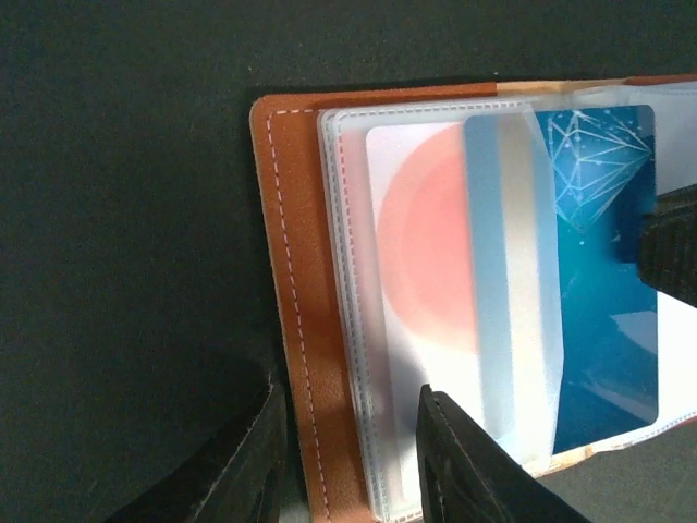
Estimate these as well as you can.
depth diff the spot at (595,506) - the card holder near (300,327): 3.3 cm.
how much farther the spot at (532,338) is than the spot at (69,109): 2.3 cm.
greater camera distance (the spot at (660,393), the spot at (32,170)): The spot at (660,393).
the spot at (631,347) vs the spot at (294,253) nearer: The spot at (294,253).
